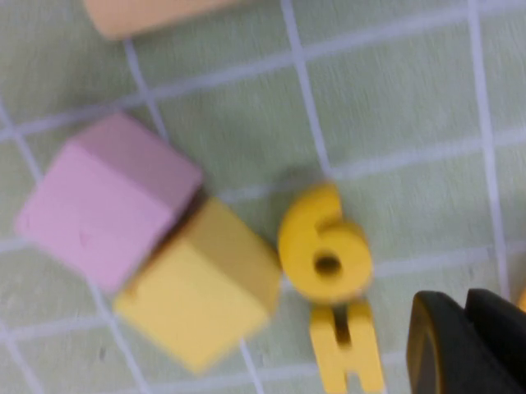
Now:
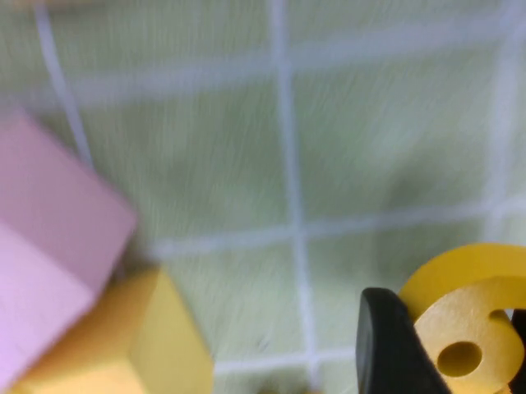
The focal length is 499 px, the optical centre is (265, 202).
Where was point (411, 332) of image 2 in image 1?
on the gripper
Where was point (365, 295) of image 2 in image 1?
on the gripper
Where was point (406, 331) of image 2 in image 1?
on the gripper
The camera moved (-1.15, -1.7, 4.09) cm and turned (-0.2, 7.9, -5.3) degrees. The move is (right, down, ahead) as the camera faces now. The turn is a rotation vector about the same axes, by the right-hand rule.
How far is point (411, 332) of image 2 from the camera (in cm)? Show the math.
Match in image 1: it moves with the camera, so can't triangulate
Estimated depth: about 9.2 cm
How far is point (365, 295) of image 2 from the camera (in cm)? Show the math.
Match in image 1: it moves with the camera, so can't triangulate
Estimated depth: about 11.1 cm
